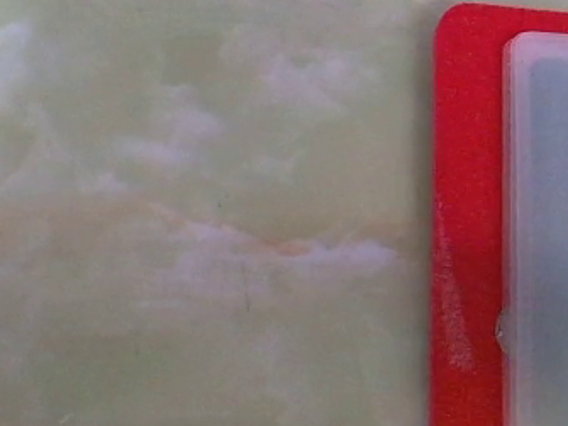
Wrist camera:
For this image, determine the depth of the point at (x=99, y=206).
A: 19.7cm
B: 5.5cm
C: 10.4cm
C
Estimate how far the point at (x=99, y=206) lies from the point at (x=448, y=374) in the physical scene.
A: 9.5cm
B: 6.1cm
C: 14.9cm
B
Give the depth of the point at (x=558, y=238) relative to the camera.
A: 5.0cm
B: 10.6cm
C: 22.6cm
B
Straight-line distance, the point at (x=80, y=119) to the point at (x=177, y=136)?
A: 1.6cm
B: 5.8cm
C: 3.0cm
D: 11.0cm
A
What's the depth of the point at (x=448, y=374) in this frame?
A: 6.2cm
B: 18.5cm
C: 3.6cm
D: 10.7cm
D
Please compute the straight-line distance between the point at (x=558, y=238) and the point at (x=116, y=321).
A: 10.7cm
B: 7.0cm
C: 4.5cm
B
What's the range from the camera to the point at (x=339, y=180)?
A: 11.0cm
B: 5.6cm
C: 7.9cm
A
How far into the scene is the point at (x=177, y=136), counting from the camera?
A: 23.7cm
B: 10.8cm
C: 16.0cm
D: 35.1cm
B
